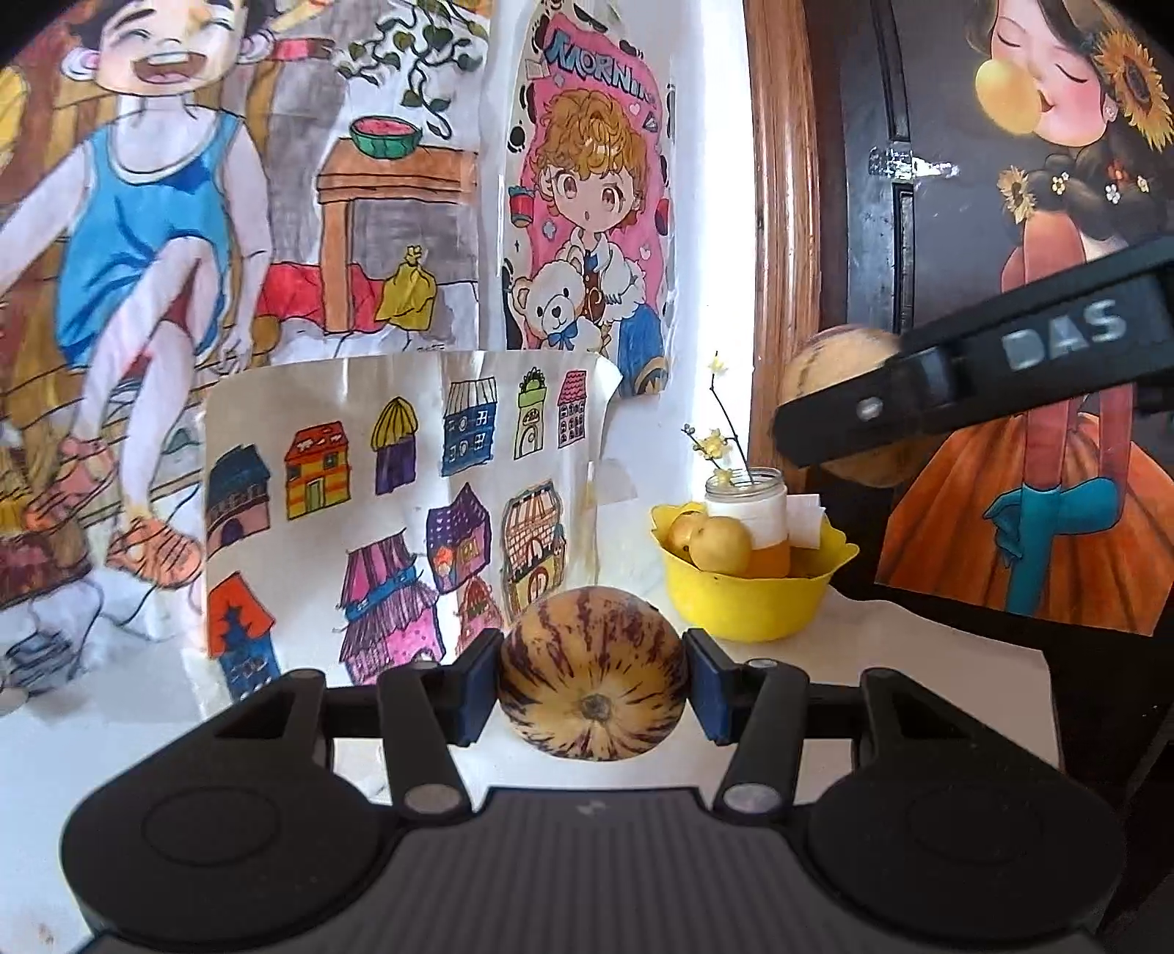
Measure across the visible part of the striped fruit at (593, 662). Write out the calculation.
Physical size ≈ 4.5 cm
Opposite edges: (593, 585), (593, 761)
Size in the image = 761 - 585 = 176 px
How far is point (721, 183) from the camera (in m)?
0.547
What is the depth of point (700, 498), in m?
0.674
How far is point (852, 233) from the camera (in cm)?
66.4
